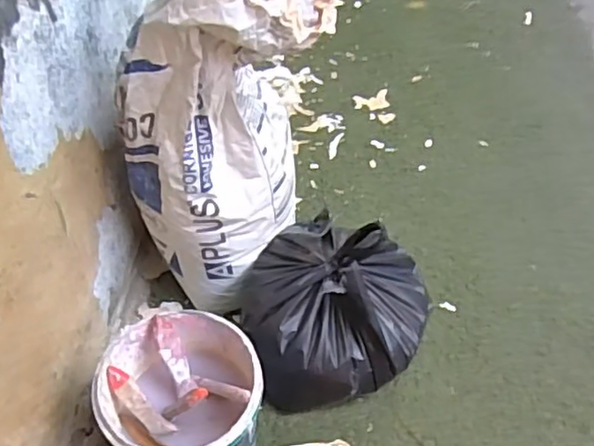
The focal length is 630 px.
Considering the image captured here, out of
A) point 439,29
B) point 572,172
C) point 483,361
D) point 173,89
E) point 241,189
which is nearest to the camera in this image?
point 173,89

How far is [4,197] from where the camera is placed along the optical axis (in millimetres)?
563

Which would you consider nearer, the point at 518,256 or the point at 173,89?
the point at 173,89

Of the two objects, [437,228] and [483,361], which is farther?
[437,228]

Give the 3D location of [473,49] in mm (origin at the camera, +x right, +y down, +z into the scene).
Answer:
(340, -331, 1263)

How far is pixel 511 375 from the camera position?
804 mm

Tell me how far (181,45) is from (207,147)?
106mm

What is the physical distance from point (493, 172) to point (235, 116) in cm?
54.8

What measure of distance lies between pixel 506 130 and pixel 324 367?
612mm

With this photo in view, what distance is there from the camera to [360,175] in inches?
40.47

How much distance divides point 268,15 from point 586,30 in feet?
3.266

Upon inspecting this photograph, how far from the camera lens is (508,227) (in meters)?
0.972

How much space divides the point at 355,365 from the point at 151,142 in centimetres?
33.7

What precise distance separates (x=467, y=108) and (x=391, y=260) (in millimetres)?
479

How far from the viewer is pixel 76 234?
715mm

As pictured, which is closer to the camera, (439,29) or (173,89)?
(173,89)

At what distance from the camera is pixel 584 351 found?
83.0 centimetres

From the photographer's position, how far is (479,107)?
3.774 ft

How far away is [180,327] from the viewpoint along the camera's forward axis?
26.66 inches

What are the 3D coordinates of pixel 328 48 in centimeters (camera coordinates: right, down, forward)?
(6.0, -33.8, 126.7)

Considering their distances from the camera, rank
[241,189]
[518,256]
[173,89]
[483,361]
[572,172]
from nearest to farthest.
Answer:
[173,89], [241,189], [483,361], [518,256], [572,172]

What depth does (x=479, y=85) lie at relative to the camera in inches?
46.74

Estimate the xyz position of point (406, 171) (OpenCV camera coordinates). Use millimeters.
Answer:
(178, -82, 1040)
